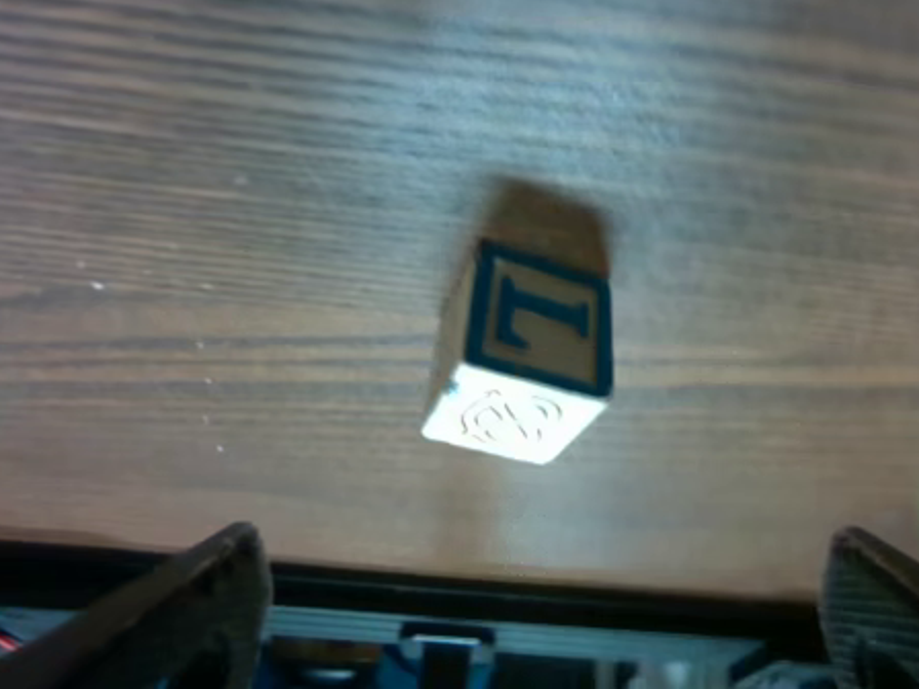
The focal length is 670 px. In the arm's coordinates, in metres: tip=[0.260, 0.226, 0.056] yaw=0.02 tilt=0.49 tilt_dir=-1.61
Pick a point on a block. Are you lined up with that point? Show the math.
Block: at (522, 368)
Going straight down, the gripper lands at: (550, 332)
Gap right in the picture ≈ -0.005 m
Gap up in the picture ≈ -0.002 m
Picture right, in the arm's axes = (cos(yaw), sin(yaw)) = (cos(0.02), sin(0.02)) = (1.000, 0.020)
Picture up, in the arm's axes = (-sin(yaw), cos(yaw)) = (-0.020, 1.000)
Move = gap right · picture right + gap up · picture up = -0.005 · (1.000, 0.020) + (-0.002) · (-0.020, 1.000) = (-0.005, -0.002) m
Goal = tip + move = (0.260, 0.226) + (-0.005, -0.002) = (0.255, 0.224) m
Length of the move = √((-0.005)² + (-0.002)²) = 0.005 m
Lined up (within 0.02 m)? 0.005 < 0.02, so yes
